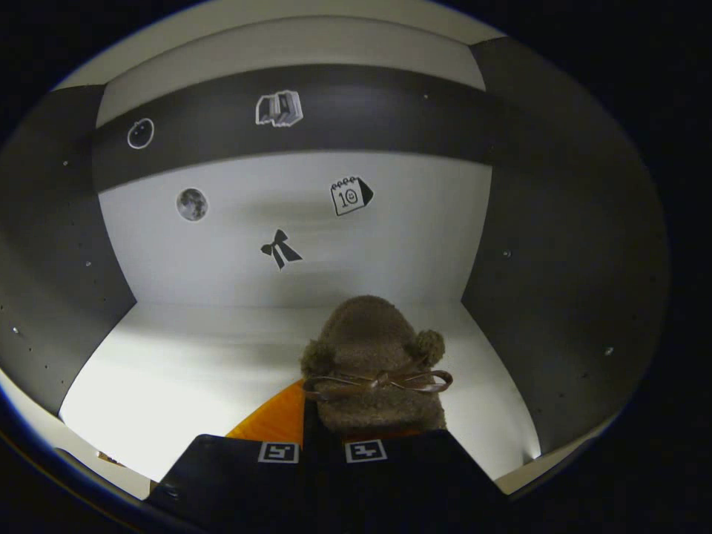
What distance separates the thin bow at 379,380 from the camera?
3.7 in.
What's the distance from my viewpoint to the spot at 231,176?
7.7 in.
Is the spot at 492,382 less than 5 in away from where the picture was taken? (Y/N)
N.
The spot at 237,235 and the spot at 351,291: which of them is farther from the lens?
The spot at 351,291.
Depth check: is the spot at 432,114 in front of the spot at 169,423 from the camera's point of view? (Y/N)
N.
At what distance from the camera does the spot at 134,378 appear?
5.5 in.
